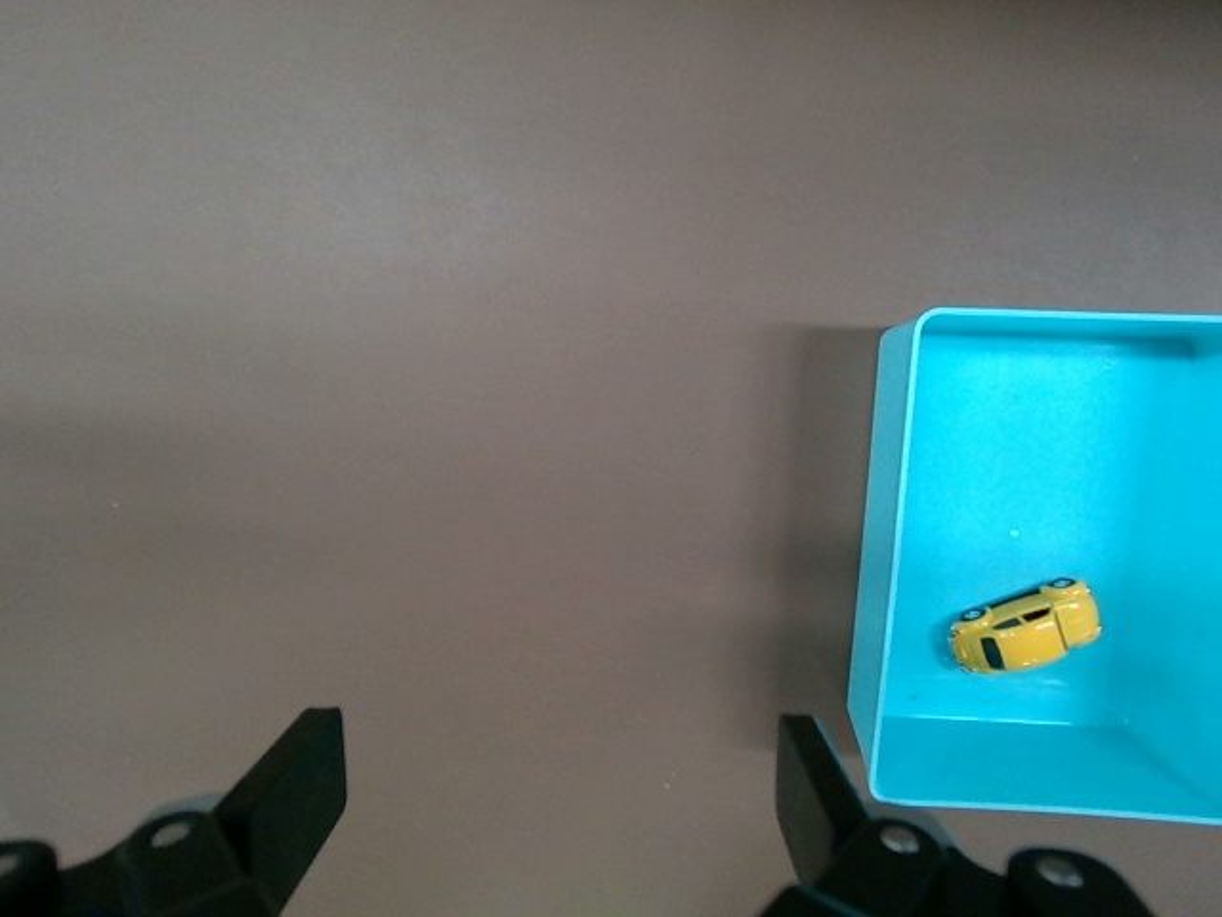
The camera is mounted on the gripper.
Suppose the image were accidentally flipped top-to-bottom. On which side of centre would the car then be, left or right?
right
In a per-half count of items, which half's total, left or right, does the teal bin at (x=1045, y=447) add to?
right
